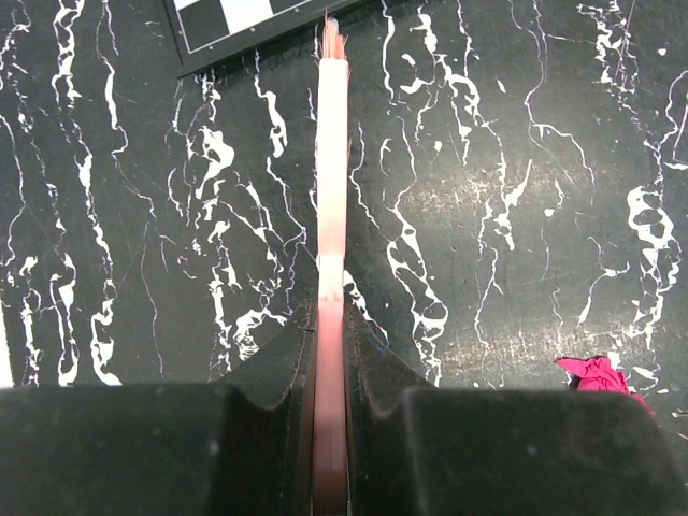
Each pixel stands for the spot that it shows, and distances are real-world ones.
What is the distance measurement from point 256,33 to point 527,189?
0.228 metres

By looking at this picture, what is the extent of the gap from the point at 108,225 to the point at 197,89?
0.456 feet

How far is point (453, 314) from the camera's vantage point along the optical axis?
0.307 metres

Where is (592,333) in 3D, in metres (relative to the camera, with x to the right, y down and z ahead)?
(0.178, 0.050, 0.289)

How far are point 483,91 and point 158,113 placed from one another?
0.259 m

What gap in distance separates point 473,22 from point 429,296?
20.0 cm

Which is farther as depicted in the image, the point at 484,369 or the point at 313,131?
the point at 313,131

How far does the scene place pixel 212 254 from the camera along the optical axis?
34.3cm

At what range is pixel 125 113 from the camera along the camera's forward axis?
35.7 cm

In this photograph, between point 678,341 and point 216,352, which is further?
point 216,352

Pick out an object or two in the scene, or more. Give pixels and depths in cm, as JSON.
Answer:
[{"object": "brush", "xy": [331, 173], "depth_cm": 13.5}]

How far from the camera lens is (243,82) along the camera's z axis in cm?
33.5

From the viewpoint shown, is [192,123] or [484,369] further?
[192,123]

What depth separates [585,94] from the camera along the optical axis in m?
0.286

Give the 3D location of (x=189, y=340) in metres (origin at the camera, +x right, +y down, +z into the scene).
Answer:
(-0.121, 0.065, 0.349)

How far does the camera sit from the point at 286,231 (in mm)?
331

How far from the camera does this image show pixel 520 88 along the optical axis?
29.5 cm

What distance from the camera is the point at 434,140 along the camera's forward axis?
30.7cm
